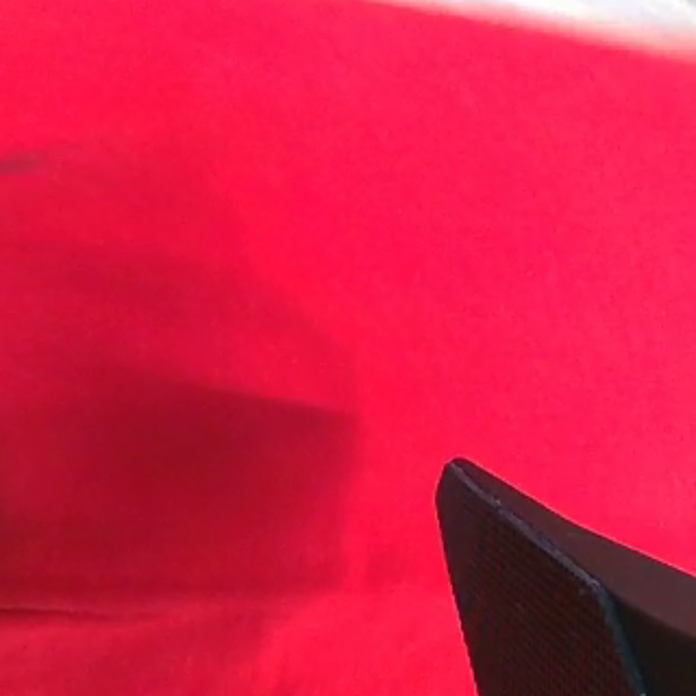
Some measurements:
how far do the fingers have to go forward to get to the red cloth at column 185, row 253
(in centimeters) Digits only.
2.7

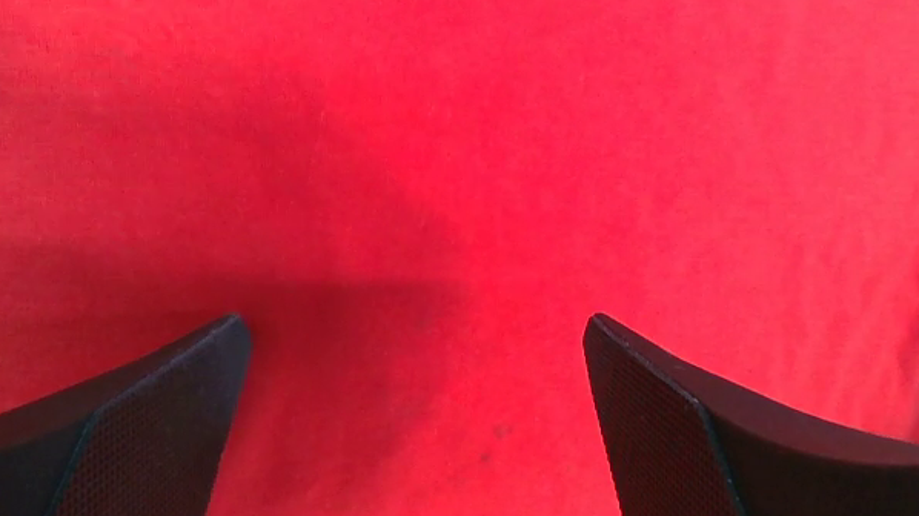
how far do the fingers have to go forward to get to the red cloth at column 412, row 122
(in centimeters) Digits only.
4.8

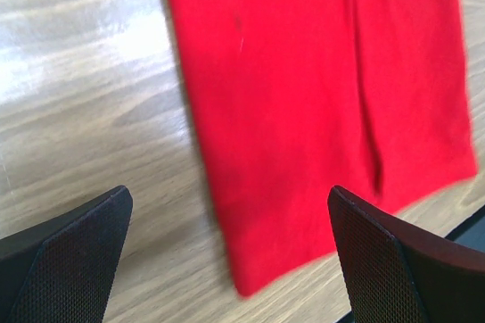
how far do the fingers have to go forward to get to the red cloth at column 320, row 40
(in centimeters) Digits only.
10.2

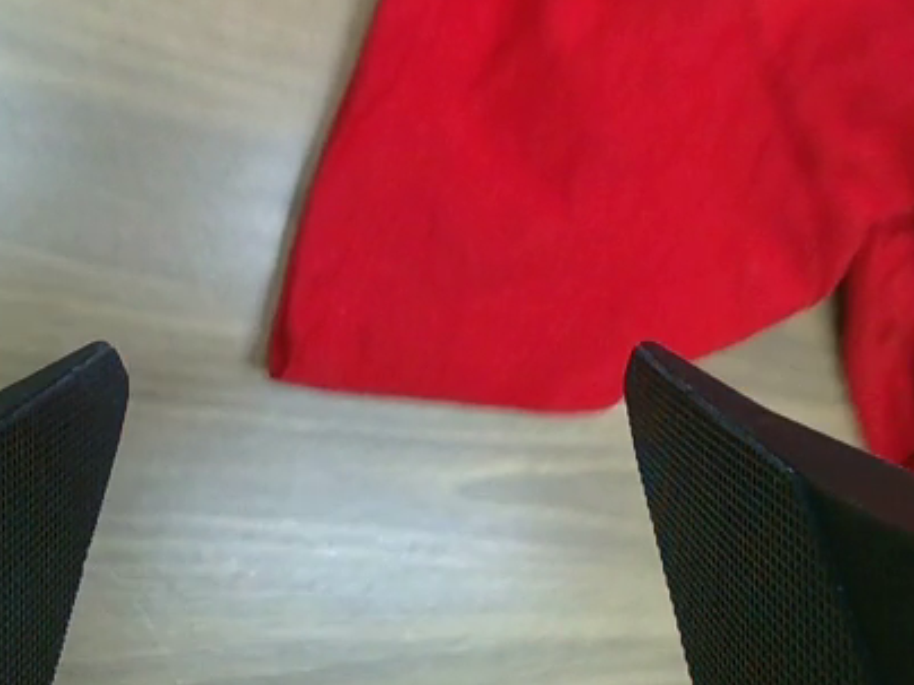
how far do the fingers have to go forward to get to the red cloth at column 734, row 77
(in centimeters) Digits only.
12.4

